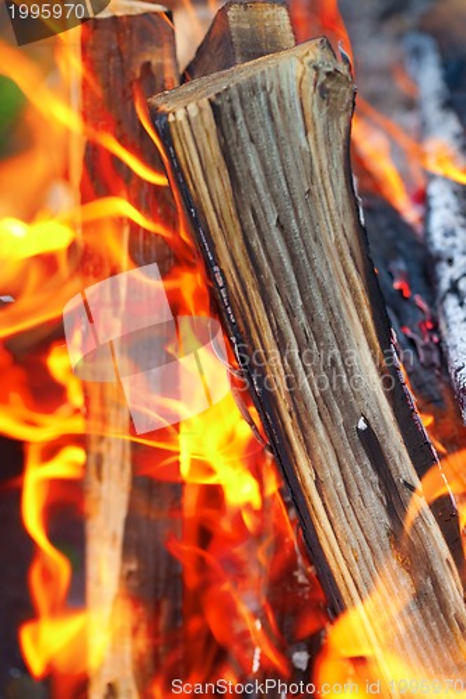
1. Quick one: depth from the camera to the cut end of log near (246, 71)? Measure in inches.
About 17.0 in
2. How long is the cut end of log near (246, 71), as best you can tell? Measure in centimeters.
About 8.5 cm
